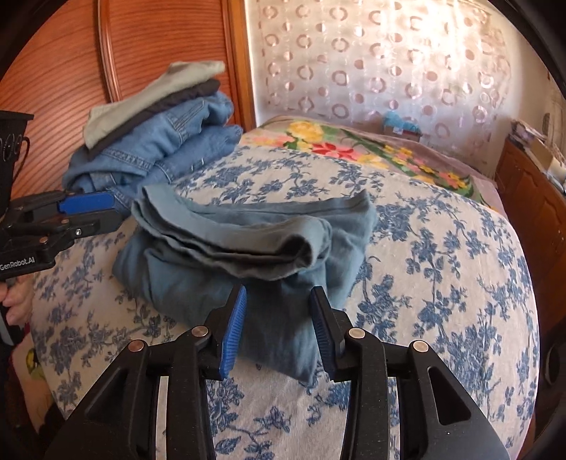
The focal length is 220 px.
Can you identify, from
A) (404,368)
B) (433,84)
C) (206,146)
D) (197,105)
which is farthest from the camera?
(433,84)

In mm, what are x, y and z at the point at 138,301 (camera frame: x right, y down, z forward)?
(-124, 60, 160)

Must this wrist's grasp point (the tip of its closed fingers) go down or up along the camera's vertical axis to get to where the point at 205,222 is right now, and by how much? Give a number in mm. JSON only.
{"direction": "up", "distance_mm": 46}

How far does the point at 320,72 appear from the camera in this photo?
1.481 m

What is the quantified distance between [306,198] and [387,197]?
101 millimetres

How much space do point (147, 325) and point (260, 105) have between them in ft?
7.605

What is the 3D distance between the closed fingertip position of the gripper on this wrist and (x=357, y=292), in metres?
0.068

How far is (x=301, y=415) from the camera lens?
9.9 centimetres

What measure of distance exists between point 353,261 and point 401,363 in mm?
99

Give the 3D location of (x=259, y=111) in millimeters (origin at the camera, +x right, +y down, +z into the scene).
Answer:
(-180, -1290, 2029)

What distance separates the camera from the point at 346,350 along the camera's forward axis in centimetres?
7.0

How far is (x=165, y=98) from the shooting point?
22.3 centimetres

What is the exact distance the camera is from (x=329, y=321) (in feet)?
0.279

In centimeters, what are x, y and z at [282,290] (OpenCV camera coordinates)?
(0.3, 3.2, 12.1)

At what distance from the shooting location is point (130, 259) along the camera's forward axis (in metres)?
0.163

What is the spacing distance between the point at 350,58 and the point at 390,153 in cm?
109.8

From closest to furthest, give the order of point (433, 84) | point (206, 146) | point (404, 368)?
1. point (404, 368)
2. point (206, 146)
3. point (433, 84)

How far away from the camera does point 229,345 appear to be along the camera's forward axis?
0.075 metres

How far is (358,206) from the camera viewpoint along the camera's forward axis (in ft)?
0.605

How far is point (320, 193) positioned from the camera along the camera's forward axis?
251 millimetres

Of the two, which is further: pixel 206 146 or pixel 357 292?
pixel 206 146

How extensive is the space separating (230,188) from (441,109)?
189.9 cm

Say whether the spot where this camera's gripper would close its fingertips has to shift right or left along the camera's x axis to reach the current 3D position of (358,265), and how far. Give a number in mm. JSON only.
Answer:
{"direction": "right", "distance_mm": 62}

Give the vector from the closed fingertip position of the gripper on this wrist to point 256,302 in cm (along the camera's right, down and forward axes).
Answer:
(-1.3, 0.4, -0.2)

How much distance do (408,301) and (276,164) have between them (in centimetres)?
24.8

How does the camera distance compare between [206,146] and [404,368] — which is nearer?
[404,368]

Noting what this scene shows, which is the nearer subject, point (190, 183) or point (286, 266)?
point (286, 266)
